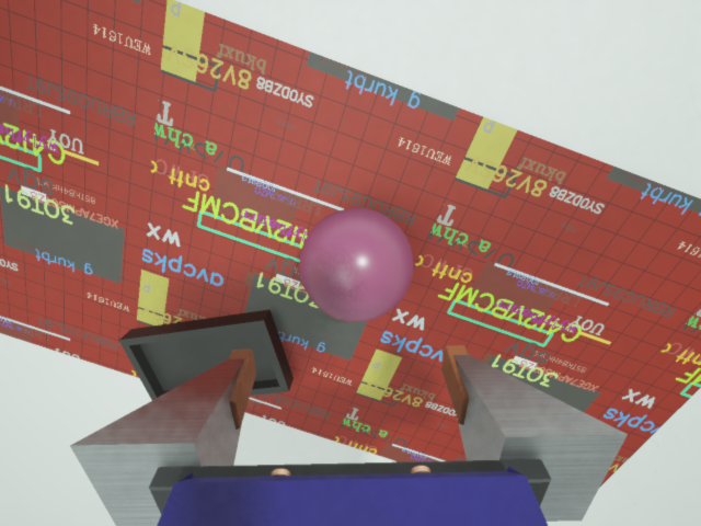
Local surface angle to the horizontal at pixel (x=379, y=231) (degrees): 64
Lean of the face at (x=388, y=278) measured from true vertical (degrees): 54
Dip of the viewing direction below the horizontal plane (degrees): 65
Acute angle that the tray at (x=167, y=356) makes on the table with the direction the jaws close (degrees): 11
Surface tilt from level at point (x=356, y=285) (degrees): 9
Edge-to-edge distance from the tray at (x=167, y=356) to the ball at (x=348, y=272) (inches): 2
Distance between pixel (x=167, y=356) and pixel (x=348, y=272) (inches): 7
